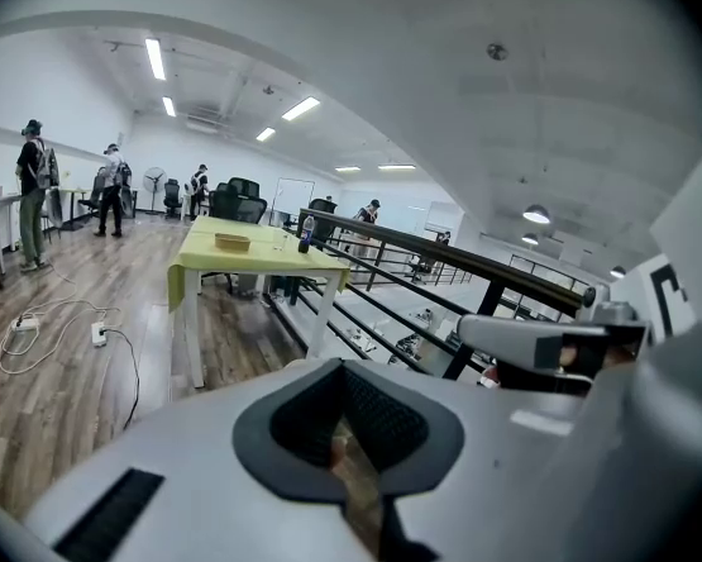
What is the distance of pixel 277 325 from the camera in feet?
5.194

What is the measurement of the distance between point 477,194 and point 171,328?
533.2cm

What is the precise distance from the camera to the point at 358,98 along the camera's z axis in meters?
1.362

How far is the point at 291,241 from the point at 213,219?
29.83 inches

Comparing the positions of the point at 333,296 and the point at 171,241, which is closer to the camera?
the point at 333,296

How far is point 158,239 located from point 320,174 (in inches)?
195.43

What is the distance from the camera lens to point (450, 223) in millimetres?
4714

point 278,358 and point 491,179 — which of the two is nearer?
point 278,358

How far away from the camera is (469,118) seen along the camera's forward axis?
70.37 inches

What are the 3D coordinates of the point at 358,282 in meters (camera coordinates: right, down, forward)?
(0.102, 0.026, 2.537)

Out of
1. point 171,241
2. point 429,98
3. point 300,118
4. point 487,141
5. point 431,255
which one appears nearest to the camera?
point 431,255

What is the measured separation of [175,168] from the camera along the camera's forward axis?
137.71 inches

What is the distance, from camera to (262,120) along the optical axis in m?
3.916

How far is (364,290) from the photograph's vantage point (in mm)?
2782

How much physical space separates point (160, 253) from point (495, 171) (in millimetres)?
5971

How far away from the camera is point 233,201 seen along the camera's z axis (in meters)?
1.476

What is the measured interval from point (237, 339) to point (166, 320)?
602mm

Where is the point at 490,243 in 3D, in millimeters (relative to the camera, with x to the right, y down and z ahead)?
(4463, -1120, 5380)

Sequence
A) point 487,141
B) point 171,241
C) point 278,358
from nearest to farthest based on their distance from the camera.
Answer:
point 278,358
point 487,141
point 171,241

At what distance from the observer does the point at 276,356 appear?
125.5 centimetres

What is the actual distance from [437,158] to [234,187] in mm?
2684

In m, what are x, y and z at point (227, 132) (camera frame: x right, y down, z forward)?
(-3.488, -4.230, 3.875)

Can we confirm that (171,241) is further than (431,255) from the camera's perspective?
Yes
